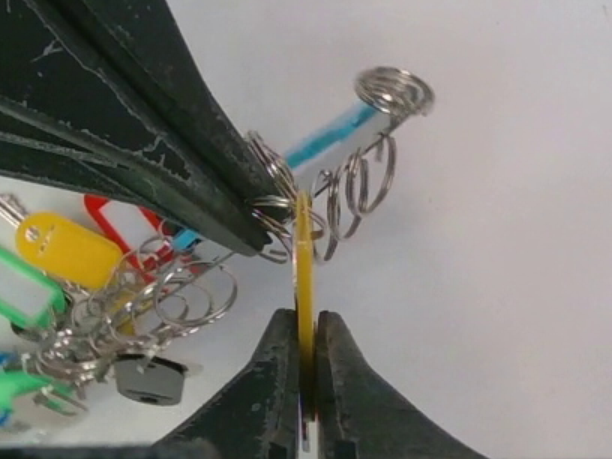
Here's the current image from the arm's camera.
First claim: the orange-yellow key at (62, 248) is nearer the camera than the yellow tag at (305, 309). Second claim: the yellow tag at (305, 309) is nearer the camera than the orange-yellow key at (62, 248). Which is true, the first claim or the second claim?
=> the second claim
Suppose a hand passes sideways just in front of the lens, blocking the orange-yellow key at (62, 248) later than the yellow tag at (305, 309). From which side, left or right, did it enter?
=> right
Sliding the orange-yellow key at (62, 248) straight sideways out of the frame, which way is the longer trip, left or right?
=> right
